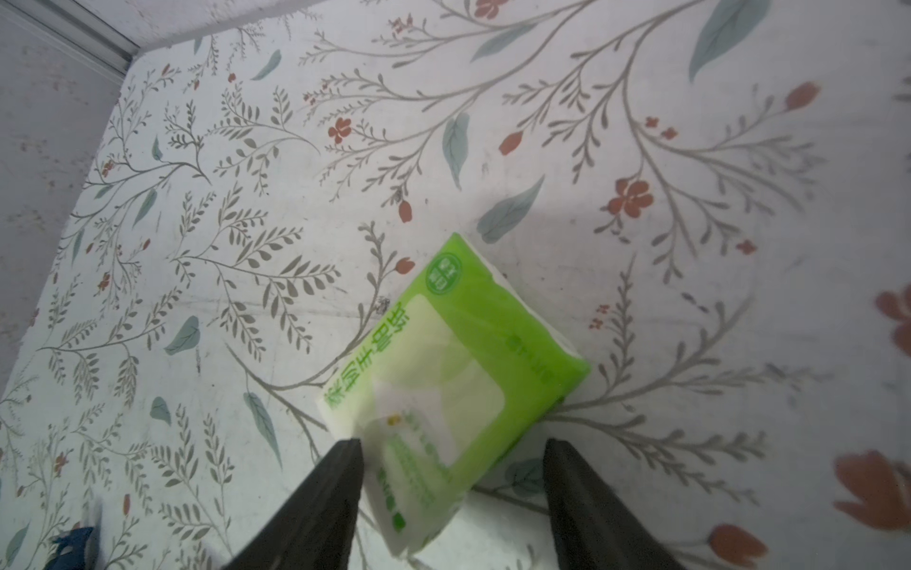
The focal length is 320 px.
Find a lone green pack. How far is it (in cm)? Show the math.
Position in the image: (459, 355)
Edge pixels: (366, 469), (522, 301)
Size in pixels = √((522 - 366)² + (469 - 301)²) = 229 px
Real size ≈ 6.3 cm
Depth = focal length × real size / size in pixels = 320 × 6.3 / 229 = 8.8 cm
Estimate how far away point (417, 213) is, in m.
0.139
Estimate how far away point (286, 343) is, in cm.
15.3
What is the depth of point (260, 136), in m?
0.196
